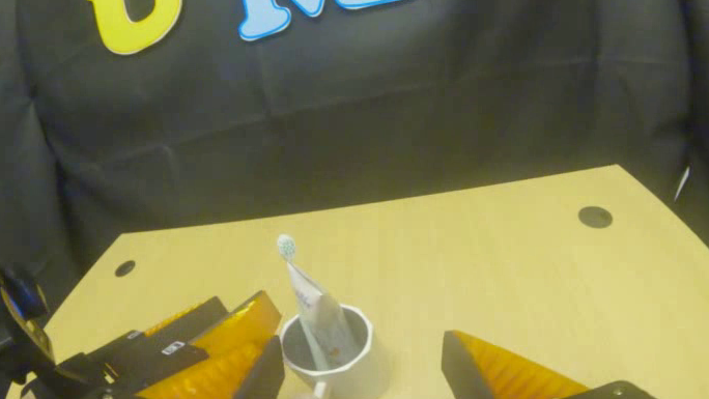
(1) 800 mm — is the surface at (345, 33) closer than that to the camera?
Solution: Yes
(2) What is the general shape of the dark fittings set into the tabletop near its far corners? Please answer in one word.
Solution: Round
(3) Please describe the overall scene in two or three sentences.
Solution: A white cup holding an electric-style toothbrush stands on a light wooden table, between the orange and black fingers of a gripper. Behind the table hangs a dark cloth, with parts of yellow and blue cut-out shapes visible at the top.
(4) Is the cup near (362, 375) further back in the scene than the surface at (527, 257)?
Solution: No
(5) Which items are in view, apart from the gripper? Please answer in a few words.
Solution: Toothbrush, cup, table, dark cloth, colourful cut-outs
